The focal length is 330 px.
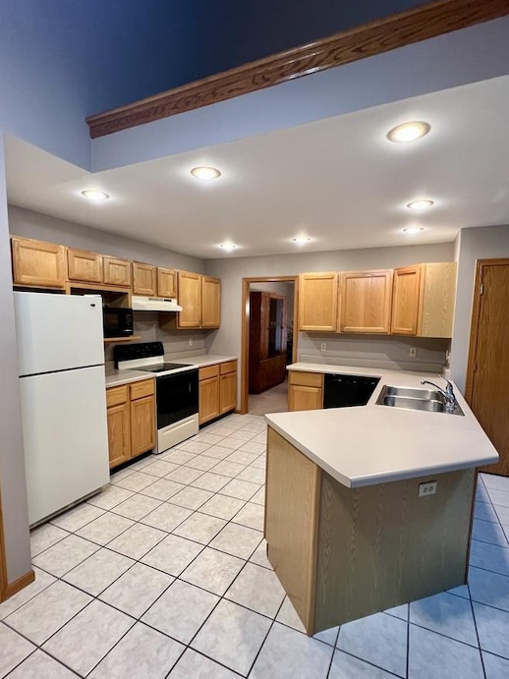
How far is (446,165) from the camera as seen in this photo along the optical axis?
1961 mm

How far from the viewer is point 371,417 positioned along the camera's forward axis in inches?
78.4

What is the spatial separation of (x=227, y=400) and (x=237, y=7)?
4097 mm

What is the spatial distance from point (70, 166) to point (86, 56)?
2.25 feet

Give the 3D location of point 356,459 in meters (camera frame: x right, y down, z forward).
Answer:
(0.42, 0.50, 1.35)

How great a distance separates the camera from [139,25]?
2.42 m

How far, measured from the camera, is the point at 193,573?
1.85 meters

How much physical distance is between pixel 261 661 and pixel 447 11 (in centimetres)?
267

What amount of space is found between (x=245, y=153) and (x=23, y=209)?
2109 mm

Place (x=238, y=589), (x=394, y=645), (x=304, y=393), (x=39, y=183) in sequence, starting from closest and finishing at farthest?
1. (x=394, y=645)
2. (x=238, y=589)
3. (x=39, y=183)
4. (x=304, y=393)

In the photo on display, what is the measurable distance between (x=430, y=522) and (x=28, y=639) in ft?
6.48

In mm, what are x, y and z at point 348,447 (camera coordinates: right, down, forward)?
(419, 488, 1473)

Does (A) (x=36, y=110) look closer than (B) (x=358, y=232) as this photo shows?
Yes

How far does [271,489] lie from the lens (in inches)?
76.4

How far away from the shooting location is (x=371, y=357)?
4354mm

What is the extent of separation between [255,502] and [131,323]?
7.02 feet

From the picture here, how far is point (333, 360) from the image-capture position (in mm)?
4602

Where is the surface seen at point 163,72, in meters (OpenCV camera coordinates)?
(-0.68, -2.00, 2.60)

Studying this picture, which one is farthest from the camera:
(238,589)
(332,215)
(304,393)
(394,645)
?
(304,393)

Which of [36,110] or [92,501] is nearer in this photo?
[36,110]

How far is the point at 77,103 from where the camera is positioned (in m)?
2.07

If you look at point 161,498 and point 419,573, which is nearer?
point 419,573

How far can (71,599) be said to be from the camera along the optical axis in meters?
1.67
